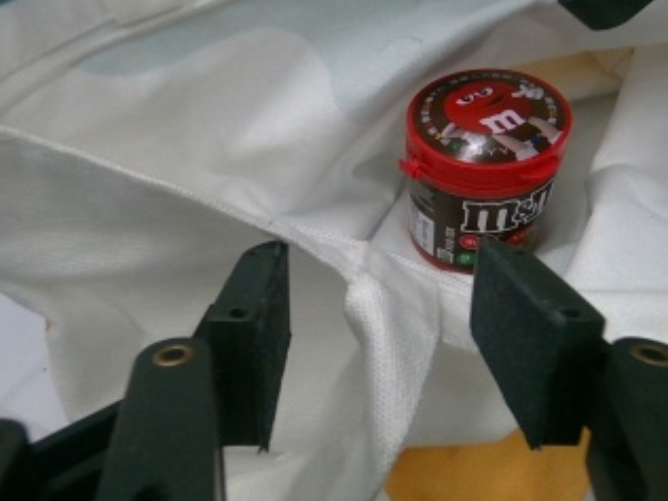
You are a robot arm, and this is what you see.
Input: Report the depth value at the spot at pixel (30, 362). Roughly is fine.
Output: About 232mm.
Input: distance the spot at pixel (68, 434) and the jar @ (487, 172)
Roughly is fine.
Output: About 150mm.
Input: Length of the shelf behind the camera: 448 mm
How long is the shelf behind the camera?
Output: The shelf behind the camera is 448 mm long.
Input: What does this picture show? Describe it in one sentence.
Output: Two dark gripper fingers reach over crumpled whitish fabric, near a small red and brown M&M's container.
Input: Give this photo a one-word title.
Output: Candy
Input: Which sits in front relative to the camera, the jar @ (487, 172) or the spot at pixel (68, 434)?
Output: The spot at pixel (68, 434).
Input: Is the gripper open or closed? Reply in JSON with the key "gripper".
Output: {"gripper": "open"}
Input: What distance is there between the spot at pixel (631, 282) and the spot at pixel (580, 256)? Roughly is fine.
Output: About 18mm.
